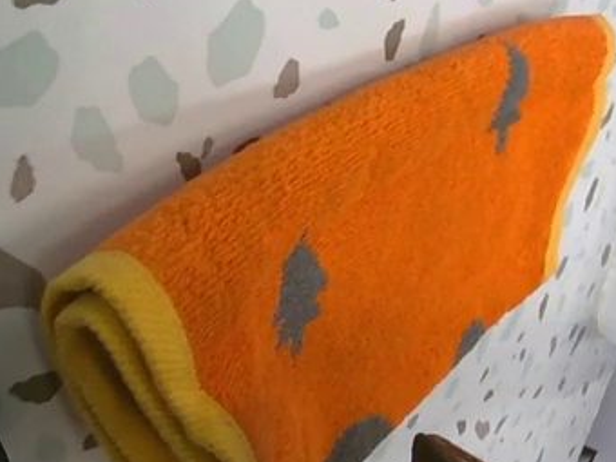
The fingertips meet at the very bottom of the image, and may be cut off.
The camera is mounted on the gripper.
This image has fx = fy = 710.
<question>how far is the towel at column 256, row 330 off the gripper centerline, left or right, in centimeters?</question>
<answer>right: 1.2</answer>
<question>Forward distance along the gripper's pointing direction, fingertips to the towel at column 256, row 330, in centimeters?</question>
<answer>3.5</answer>
